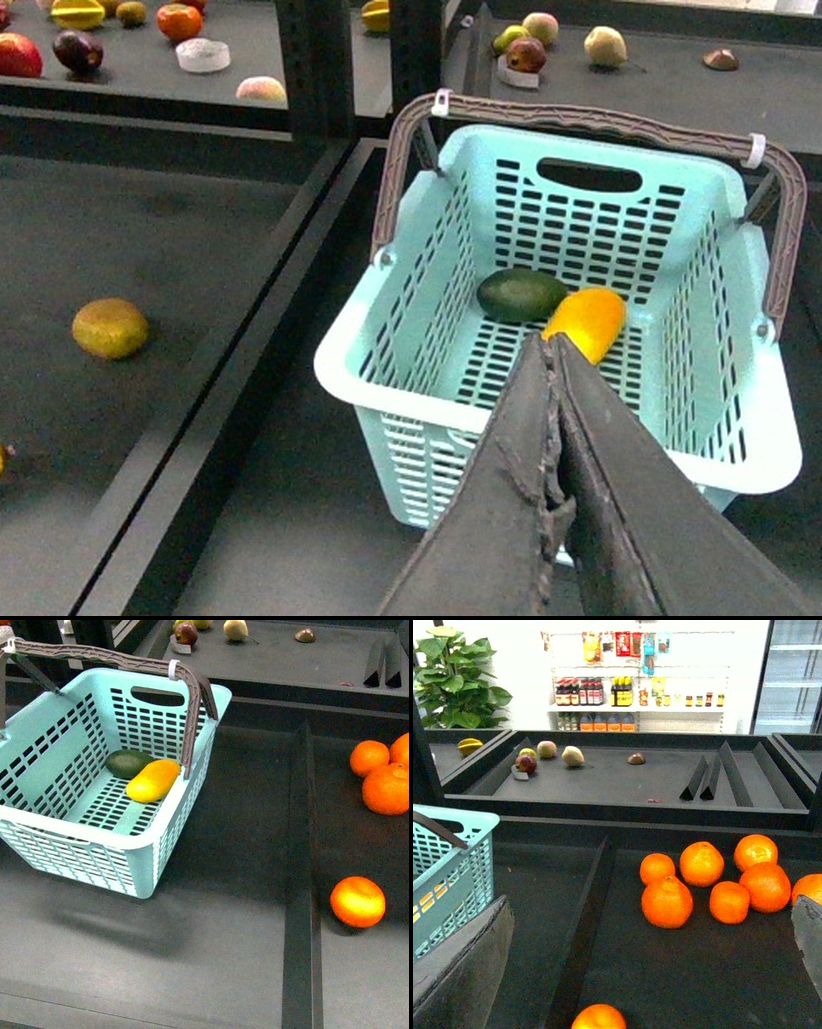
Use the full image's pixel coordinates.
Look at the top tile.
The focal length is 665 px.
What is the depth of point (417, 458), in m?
0.451
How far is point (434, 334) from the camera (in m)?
0.621
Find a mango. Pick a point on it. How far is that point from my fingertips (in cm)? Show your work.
Where the fingertips would meet: at (540, 346), depth ~ 10.2 cm
Mango: at (585, 319), depth ~ 67.1 cm
Forward = object depth - fingertip depth = 67.1 - 10.2 = 56.9 cm
Right of the fingertips ~ 10.3 cm
Down from the fingertips ~ 7.5 cm
Total distance = sqrt(forward**2 + right**2 + down**2) = sqrt(56.9**2 + 10.3**2 + 7.5**2) = 58.3 cm
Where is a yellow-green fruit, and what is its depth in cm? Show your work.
Pixel: (113, 330)
Opposite edges: (111, 298), (111, 359)
Span in the image = 359 - 298 = 61 px
Actual span ~ 6.4 cm
Distance from the camera = focal length * actual span / span in the image = 665 * 6.4 / 61 = 69.8 cm
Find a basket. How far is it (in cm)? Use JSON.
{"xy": [723, 436], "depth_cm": 45.9}
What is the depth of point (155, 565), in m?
0.446
